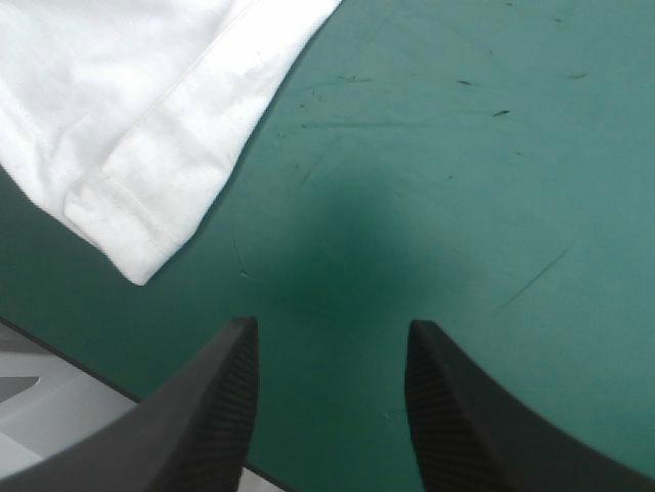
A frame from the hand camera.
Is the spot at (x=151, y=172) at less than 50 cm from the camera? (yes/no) yes
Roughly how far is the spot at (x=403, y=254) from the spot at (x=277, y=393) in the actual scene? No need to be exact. 8 cm
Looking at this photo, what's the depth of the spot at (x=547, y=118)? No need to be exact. 20 cm
